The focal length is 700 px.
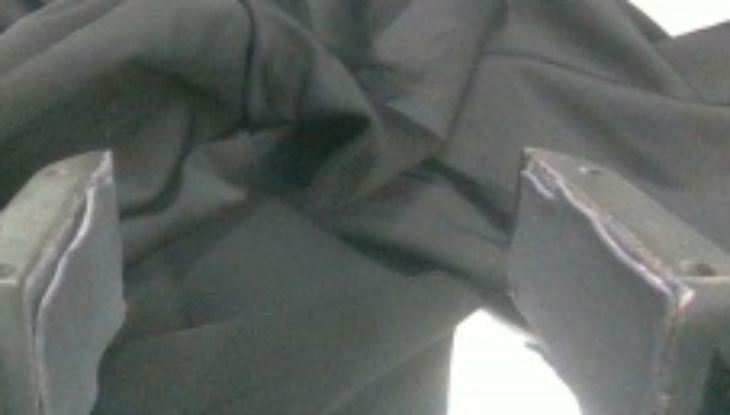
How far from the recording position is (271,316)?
16.6cm

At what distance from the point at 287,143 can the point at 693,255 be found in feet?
0.413

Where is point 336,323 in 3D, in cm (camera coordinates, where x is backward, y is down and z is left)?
(-17.3, 2.8, 0.8)

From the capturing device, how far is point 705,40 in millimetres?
264

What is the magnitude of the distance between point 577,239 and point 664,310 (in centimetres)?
1.6

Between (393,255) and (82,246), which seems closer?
(82,246)

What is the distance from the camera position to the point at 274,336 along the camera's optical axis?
0.163 metres

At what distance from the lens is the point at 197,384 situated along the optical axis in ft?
0.486

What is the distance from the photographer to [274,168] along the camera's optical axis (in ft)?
0.618

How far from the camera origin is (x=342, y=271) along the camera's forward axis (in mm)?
183

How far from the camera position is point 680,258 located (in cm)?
7.9

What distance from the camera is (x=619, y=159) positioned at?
228 mm

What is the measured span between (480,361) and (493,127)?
0.249ft

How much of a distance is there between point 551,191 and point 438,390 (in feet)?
0.300

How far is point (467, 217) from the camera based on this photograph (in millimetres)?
204

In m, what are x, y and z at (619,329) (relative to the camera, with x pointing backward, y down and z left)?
(-0.083, 0.013, -0.027)

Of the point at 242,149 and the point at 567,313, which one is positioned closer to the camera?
the point at 567,313

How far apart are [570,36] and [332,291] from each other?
126 millimetres

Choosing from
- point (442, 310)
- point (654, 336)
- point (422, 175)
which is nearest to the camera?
point (654, 336)

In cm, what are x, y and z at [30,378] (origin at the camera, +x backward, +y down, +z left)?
(-6.6, 1.7, 3.3)

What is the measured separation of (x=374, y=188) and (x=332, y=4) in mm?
63

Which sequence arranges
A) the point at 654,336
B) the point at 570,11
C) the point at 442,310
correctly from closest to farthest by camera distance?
the point at 654,336
the point at 442,310
the point at 570,11

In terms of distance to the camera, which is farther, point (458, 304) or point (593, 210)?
point (458, 304)
